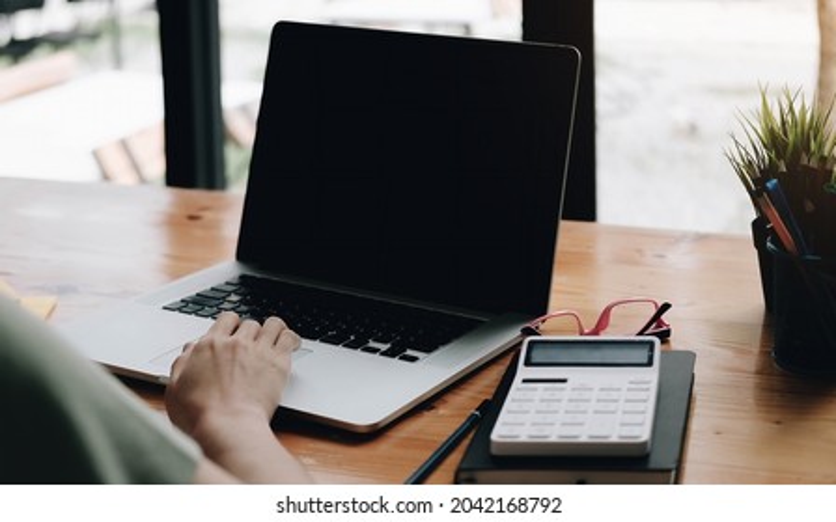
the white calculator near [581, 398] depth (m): 1.64
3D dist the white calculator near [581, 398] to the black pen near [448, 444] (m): 0.11
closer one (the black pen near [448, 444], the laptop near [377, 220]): black pen
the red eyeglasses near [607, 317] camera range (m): 1.86
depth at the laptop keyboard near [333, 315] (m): 1.86
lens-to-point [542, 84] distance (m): 1.87
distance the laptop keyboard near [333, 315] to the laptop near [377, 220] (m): 0.13
